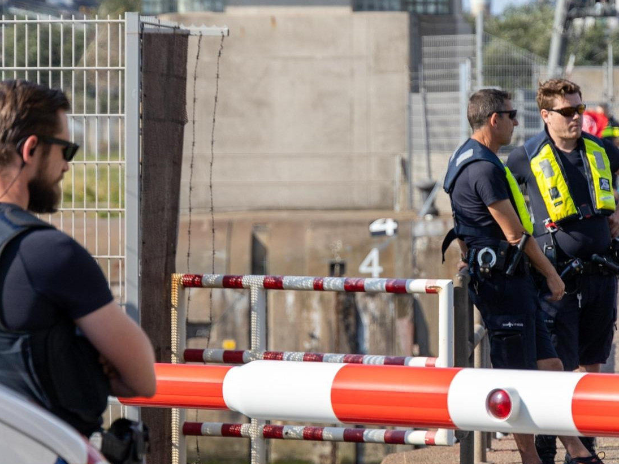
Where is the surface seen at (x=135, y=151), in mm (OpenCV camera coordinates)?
(-891, -415, 10784)

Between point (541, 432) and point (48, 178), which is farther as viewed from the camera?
point (541, 432)

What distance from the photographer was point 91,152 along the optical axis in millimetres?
11584

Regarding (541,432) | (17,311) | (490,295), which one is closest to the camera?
(17,311)

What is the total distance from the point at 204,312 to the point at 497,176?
22.2 metres

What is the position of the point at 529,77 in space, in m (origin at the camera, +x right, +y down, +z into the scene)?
(4.31, -3.03, 41.25)

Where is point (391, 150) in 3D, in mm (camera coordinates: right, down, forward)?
(1706, -1706, 43810)

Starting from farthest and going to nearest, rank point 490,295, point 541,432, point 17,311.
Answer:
point 490,295 → point 541,432 → point 17,311

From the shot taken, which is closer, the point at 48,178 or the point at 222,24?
the point at 48,178

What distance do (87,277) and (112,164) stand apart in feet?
22.1

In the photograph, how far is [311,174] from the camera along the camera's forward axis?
4366cm

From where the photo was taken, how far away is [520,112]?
38842 mm

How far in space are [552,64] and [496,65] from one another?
16.5 feet

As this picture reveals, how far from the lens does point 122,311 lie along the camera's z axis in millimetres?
5049

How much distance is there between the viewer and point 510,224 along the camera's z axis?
32.3 feet

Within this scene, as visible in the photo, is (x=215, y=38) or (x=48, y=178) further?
(x=215, y=38)

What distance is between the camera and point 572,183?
10.9m

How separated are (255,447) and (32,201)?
20.3ft

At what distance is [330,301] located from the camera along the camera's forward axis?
1253 inches

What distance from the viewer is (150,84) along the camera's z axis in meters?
11.2

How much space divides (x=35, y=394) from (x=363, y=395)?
130 inches

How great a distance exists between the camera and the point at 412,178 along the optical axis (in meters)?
40.3

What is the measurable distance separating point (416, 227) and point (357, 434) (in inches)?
855
